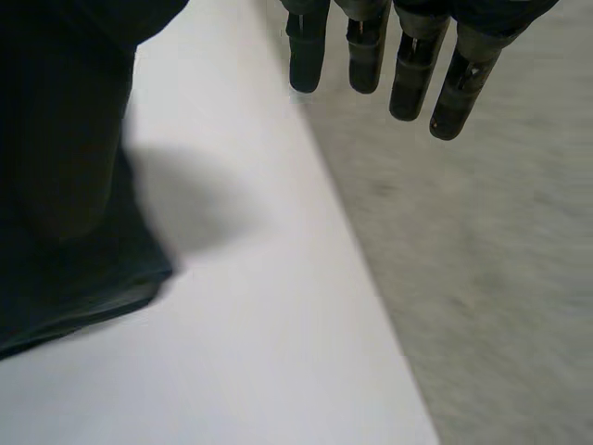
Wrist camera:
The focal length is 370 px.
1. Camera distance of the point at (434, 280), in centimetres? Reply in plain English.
The point at (434, 280) sits 55.0 centimetres from the camera.
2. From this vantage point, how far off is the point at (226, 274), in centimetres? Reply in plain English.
The point at (226, 274) lies at roughly 32.4 centimetres from the camera.
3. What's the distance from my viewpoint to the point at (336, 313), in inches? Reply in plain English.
The z-distance from the camera to the point at (336, 313) is 17.8 inches.
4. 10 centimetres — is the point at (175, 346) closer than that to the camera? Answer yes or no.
no
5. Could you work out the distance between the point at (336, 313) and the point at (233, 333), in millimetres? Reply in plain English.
The Euclidean distance from the point at (336, 313) to the point at (233, 333) measures 178 millimetres.
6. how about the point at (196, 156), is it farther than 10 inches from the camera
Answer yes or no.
yes
